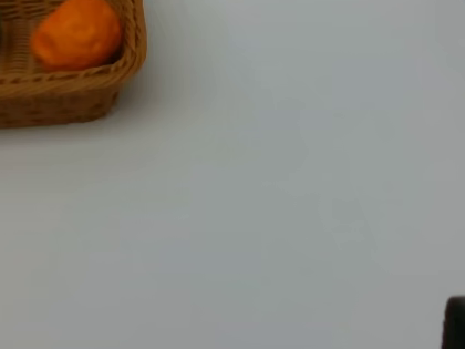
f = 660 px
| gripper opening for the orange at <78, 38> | 72 mm |
